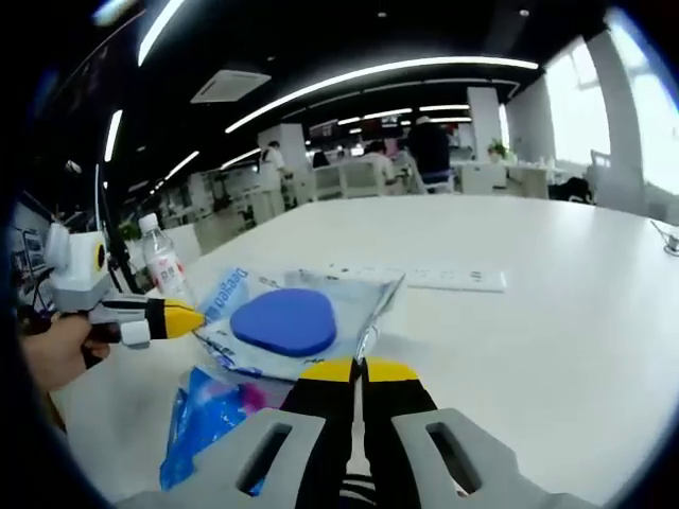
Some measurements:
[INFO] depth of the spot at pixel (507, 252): 31.1 cm
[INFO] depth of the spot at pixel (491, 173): 230.4 cm
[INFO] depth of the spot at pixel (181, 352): 21.1 cm
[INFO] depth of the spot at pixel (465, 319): 20.9 cm
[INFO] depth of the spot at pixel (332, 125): 298.3 cm
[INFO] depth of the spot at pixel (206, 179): 439.5 cm
